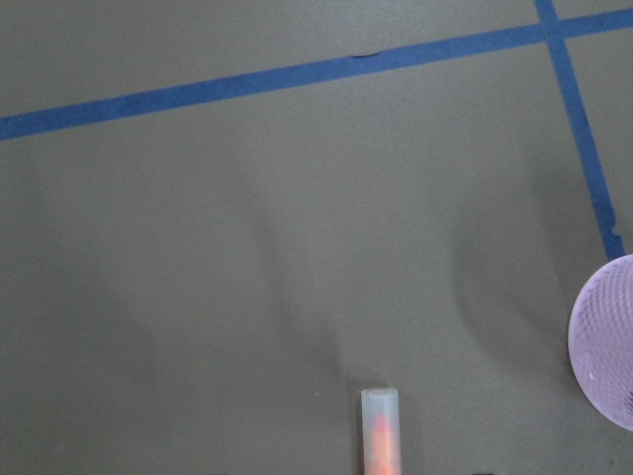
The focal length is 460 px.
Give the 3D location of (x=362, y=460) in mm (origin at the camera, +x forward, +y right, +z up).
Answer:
(203, 20, -98)

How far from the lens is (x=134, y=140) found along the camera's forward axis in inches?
8.17

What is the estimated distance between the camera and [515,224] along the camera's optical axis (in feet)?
0.721

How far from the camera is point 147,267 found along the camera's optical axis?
203 mm

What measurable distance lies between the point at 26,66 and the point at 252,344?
16.2 centimetres

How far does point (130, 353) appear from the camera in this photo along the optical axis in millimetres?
199

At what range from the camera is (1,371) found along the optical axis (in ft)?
0.636

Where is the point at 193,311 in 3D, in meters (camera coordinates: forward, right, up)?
(0.203, -0.054, -0.032)

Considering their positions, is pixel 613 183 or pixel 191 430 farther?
pixel 613 183

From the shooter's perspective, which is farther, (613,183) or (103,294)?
(613,183)

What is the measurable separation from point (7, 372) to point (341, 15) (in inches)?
8.69

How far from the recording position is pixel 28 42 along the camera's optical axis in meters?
0.208

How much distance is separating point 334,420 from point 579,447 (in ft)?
0.380

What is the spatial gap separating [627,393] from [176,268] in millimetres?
214

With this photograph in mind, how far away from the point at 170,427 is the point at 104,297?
0.207 feet

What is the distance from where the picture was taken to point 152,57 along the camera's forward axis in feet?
0.696

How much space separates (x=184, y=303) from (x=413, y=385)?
0.109m

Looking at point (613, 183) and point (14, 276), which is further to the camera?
point (613, 183)

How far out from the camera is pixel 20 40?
207mm

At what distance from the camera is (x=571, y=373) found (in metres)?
0.216

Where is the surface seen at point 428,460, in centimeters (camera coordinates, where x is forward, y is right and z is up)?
(20.6, 5.0, -9.9)
